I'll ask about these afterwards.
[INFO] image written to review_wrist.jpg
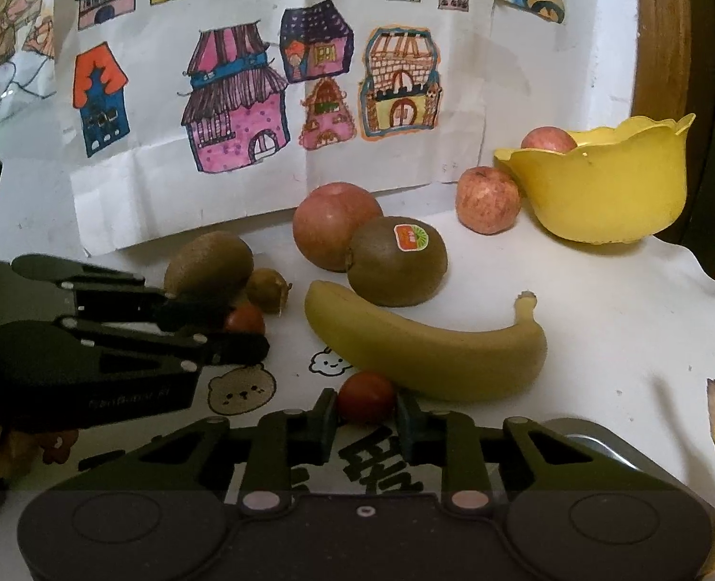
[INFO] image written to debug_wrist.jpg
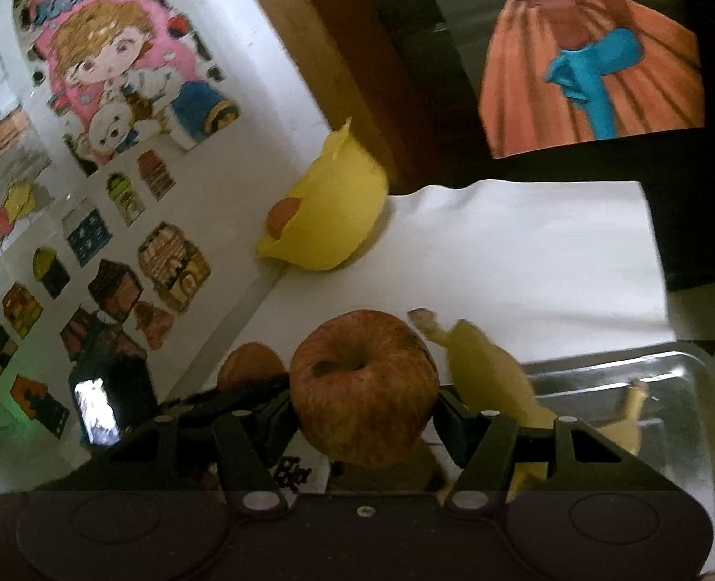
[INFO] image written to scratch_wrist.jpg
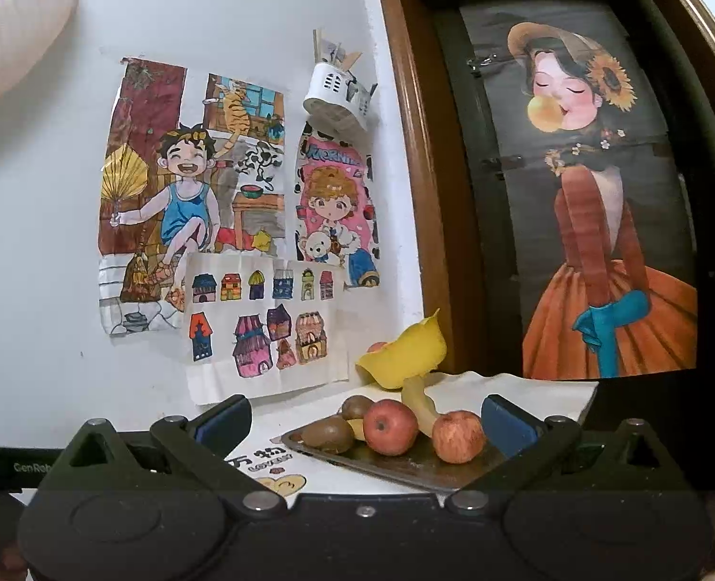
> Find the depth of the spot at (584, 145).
33.7 inches
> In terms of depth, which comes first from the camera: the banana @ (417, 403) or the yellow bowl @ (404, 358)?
The banana
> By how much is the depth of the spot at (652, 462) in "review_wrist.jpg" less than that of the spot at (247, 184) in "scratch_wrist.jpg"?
21.2 inches
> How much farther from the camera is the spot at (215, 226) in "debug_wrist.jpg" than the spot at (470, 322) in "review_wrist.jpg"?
9.1 inches
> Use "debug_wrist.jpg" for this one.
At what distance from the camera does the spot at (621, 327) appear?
9.0 inches
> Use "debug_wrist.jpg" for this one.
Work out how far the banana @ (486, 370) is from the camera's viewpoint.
7.3 inches
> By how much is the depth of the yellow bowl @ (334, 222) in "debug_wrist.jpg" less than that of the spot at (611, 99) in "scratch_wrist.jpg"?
15.9 inches
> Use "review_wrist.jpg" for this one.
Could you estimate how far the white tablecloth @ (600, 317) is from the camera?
8.6 inches
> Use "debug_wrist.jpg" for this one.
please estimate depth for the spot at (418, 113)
24.8 inches
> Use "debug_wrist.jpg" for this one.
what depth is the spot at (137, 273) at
14.2 inches
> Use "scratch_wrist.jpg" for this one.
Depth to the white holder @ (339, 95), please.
29.4 inches
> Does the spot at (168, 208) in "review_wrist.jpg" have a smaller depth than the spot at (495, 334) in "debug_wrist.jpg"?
Yes
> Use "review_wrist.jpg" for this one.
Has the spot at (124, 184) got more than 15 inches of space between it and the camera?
No
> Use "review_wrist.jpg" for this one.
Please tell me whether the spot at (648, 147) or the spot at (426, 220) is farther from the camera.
The spot at (426, 220)
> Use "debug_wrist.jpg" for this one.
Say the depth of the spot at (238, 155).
18.9 inches
